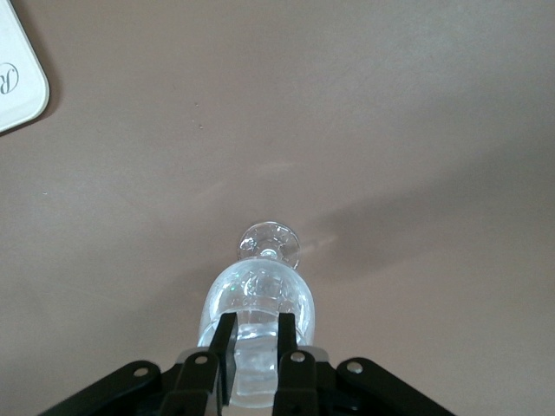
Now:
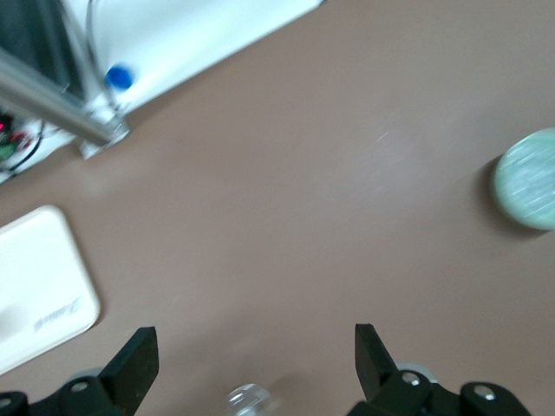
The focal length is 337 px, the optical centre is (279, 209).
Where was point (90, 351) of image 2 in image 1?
[39, 154]
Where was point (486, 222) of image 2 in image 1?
out of view
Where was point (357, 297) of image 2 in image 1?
[448, 115]
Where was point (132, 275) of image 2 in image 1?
[101, 41]
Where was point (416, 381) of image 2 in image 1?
on the gripper
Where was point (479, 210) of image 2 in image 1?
out of view
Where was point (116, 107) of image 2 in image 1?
out of view
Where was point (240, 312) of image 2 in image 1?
[271, 117]
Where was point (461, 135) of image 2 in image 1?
out of view
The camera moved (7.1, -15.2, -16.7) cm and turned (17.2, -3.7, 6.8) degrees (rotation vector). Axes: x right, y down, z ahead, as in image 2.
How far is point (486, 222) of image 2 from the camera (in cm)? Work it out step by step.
Match in image 1: out of view, so can't triangulate
Depth ≈ 51.3 cm
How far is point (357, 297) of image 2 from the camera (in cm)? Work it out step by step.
Match in image 1: (448, 115)
Lens distortion: small
With the camera's turn undone = (448, 115) rotated by (-17.2, 3.7, -6.8) degrees = (461, 197)
Shift in x = 461 - 357 = 104 px
Pixels from centre = 461 - 279 = 182 px
Depth = (focal length · move right - pixels from centre · move ahead) / shift = (337 · 7.1 - 182 · (-16.7)) / 104 = (2392.7 - (-3039.4)) / 104 = 5432.1 / 104 = 52.2 cm
